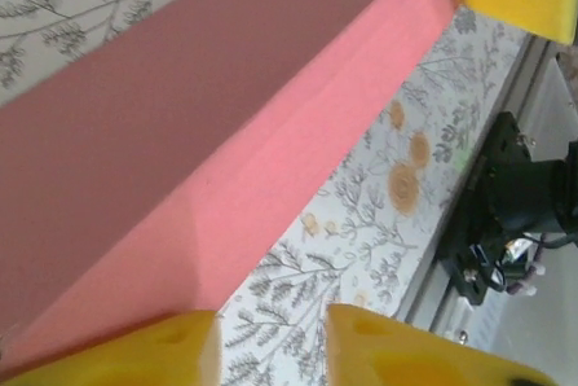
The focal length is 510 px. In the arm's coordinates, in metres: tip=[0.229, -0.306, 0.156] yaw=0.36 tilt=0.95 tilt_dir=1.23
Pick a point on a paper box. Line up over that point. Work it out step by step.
Paper box: at (117, 200)
Where the gripper would land: (29, 295)
Error right in the picture ≈ -0.023 m (as if seen from straight overhead; perspective puts the point's pixel right of the landing spot)
Error up in the picture ≈ 0.025 m
Picture right, in the arm's axes = (cos(yaw), sin(yaw)) = (cos(0.36), sin(0.36)) = (0.936, 0.352)
Picture up, in the arm's axes = (-sin(yaw), cos(yaw)) = (-0.352, 0.936)
Move = error right * picture right + error up * picture up = -0.023 * (0.936, 0.352) + 0.025 * (-0.352, 0.936) = (-0.030, 0.015) m
New position = tip + move = (0.229, -0.306) + (-0.030, 0.015) = (0.199, -0.291) m
Length of the move = sqrt((-0.030)^2 + 0.015^2) = 0.034 m
Lined up already (within 0.02 m)? 0.034 >= 0.02, so no
